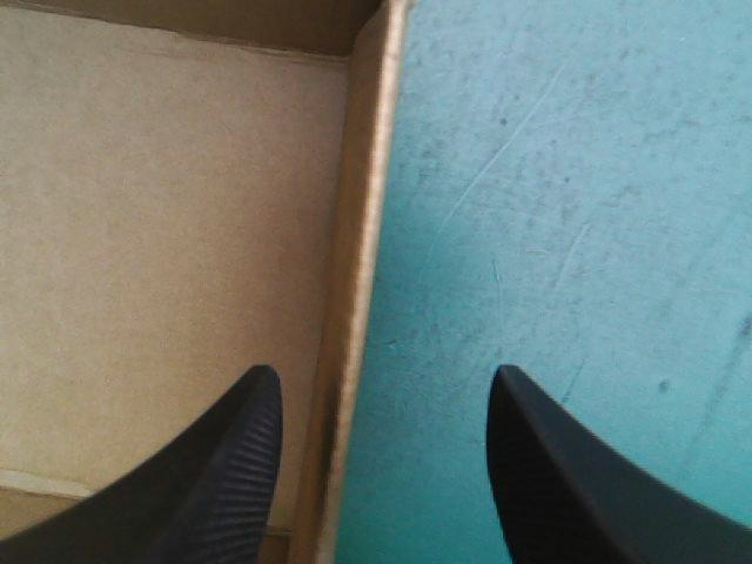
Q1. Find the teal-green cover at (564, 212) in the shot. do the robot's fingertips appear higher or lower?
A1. In the shot, the robot's fingertips appear lower than the teal-green cover at (564, 212).

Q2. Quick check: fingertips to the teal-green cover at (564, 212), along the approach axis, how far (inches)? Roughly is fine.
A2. The teal-green cover at (564, 212) is 4 in ahead.

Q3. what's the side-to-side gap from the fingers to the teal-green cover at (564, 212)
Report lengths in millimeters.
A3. It's 67 mm right.

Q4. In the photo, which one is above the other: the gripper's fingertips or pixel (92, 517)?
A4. In the photo, the gripper's fingertips are above pixel (92, 517).

